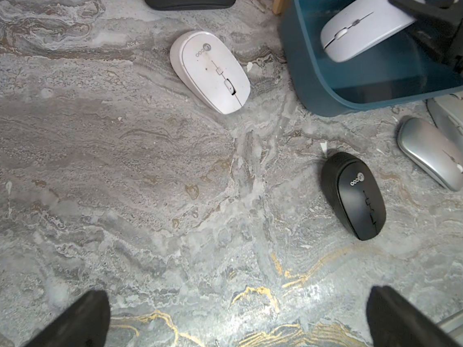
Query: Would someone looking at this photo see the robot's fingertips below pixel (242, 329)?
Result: no
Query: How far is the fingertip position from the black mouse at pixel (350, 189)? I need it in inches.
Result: 9.3 inches
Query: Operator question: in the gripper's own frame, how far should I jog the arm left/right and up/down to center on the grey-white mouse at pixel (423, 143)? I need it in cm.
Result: 23.9 centimetres to the right and 7.5 centimetres down
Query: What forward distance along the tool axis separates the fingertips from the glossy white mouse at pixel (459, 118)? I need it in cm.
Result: 27.2 centimetres
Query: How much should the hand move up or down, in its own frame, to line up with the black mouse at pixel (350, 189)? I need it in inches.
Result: 3.6 inches down
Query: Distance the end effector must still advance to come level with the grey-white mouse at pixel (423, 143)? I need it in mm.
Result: 251 millimetres
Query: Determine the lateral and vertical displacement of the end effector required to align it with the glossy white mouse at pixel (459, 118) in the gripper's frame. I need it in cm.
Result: 29.1 centimetres to the right and 5.1 centimetres down
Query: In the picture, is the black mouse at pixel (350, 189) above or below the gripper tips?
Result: above
